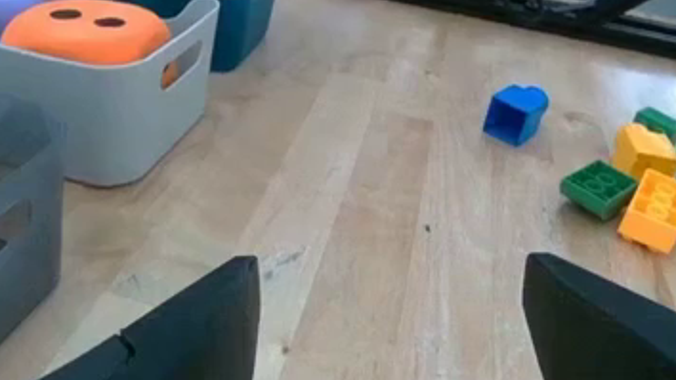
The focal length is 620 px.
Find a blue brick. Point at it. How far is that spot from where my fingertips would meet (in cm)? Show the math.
Where the fingertips would meet: pixel (389, 274), depth: about 11.0 cm
Blue brick: pixel (520, 102), depth: about 47.1 cm
Ahead = object depth - fingertip depth = 47.1 - 11.0 = 36.1 cm
Right of the fingertips: about 13.4 cm
Down from the fingertips: about -6.8 cm
Distance = sqrt(ahead^2 + right^2 + down^2) = sqrt(36.1^2 + 13.4^2 + (-6.8)^2) = 39.1 cm
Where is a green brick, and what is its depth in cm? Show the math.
Position in the image: (600, 188)
Opposite edges: (574, 172), (624, 203)
Apparent span = sqrt((624 - 574)^2 + (203 - 172)^2) = 59 px
Actual span: about 3.7 cm
Depth = focal length * actual span / apparent span = 620 * 3.7 / 59 = 38.9 cm
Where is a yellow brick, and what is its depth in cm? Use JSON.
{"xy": [646, 151], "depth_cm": 43.2}
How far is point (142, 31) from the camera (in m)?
0.360
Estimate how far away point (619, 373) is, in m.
0.076
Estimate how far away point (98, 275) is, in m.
0.316
